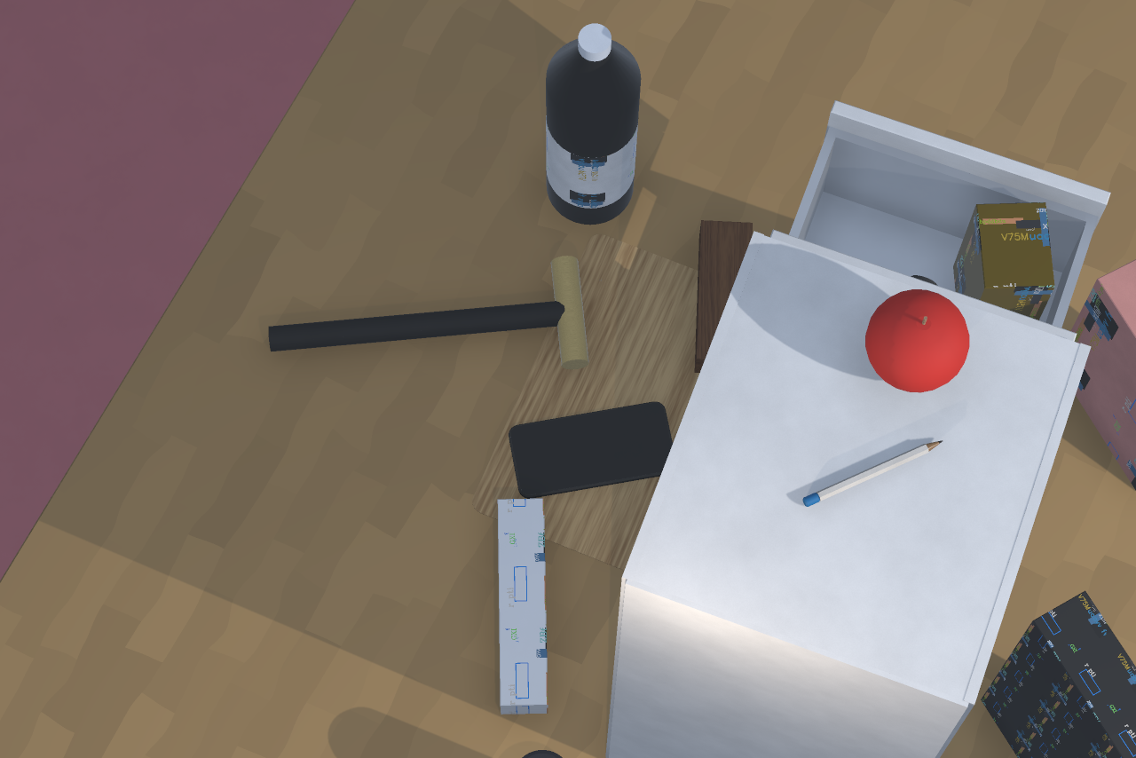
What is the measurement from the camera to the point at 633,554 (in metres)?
1.850

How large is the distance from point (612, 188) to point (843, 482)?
72.9 centimetres

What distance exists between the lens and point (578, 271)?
255.6cm

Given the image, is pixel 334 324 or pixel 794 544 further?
pixel 334 324

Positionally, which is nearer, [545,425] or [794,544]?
[794,544]

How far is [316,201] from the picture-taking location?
260.1cm

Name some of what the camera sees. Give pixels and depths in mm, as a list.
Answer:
- phone [590,449]: 2500 mm
- bottle [591,127]: 2388 mm

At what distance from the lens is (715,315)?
99.10 inches

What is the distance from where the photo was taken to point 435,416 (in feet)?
8.272

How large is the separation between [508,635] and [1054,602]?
1.709 feet

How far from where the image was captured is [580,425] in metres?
2.509

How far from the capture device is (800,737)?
6.753ft

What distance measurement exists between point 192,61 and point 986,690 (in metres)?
1.629

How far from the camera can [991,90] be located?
265.0 centimetres

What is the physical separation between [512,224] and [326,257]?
189 millimetres

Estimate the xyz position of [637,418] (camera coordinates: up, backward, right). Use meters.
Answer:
(-0.038, -2.512, 0.068)

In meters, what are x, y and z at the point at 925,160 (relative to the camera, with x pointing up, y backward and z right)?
(0.183, -2.164, 0.299)

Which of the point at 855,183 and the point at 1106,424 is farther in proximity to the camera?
the point at 1106,424
